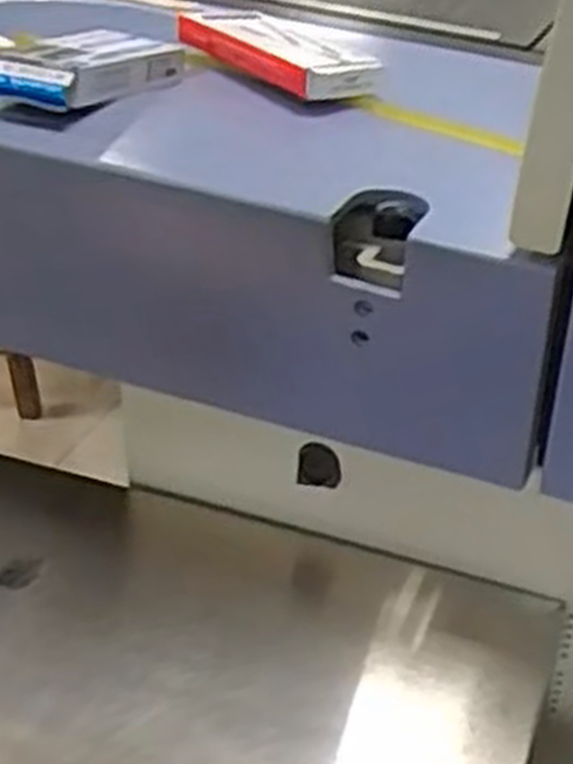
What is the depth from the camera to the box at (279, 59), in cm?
77.5
